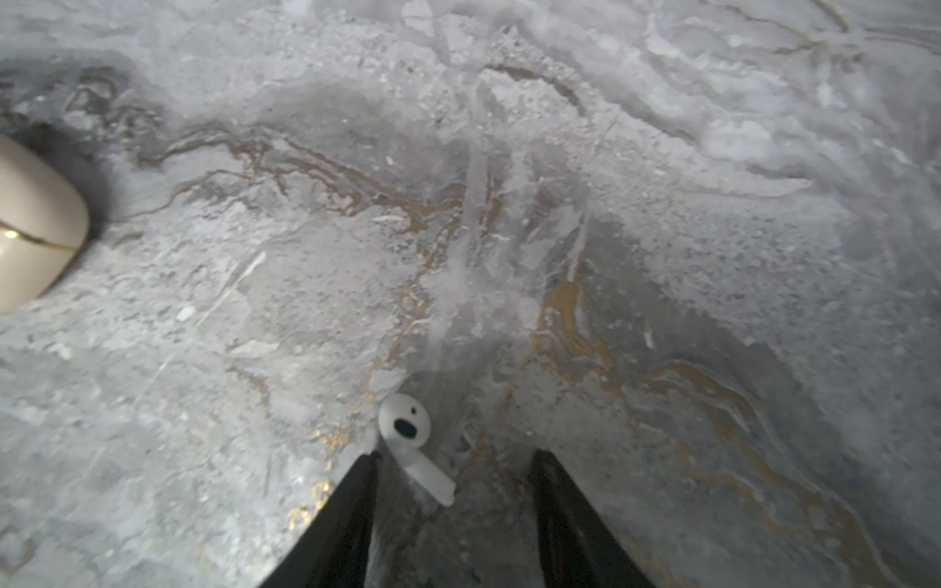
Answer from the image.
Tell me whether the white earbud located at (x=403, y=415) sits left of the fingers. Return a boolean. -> True
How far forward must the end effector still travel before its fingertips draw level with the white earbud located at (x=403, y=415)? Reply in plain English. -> Projected onto the approach axis, the distance from the fingertips to the white earbud located at (x=403, y=415) comes to 13 millimeters.
